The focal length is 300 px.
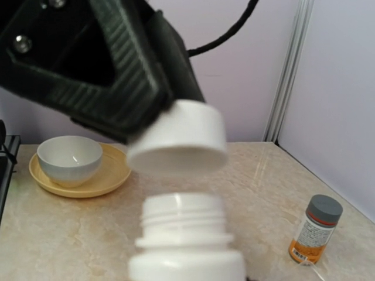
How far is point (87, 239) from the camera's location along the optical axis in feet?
1.386

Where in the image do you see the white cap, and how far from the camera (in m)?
(177, 139), 0.070 m

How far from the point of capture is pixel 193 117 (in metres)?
0.073

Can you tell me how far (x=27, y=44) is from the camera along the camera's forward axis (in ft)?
0.317

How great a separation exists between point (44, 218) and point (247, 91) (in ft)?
2.103

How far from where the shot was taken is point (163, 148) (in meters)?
0.071

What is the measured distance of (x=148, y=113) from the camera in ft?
0.232

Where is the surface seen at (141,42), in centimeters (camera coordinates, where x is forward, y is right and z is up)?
(7.8, -1.2, 2.7)

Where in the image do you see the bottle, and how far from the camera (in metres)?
[317,228], 0.408 metres

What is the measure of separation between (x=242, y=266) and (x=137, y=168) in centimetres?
3.9

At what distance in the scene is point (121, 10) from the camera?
82mm

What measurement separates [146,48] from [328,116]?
2.549 feet

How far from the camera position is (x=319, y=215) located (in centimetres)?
40.3

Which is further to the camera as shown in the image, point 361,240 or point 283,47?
point 283,47

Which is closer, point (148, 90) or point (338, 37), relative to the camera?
point (148, 90)

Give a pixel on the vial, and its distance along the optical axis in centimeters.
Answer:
(186, 235), 7.1 centimeters

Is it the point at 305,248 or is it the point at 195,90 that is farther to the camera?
the point at 305,248

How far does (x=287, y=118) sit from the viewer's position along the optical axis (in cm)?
90.6

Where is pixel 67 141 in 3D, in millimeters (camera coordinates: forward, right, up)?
(556, -227, -1)

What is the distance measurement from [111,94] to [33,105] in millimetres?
674
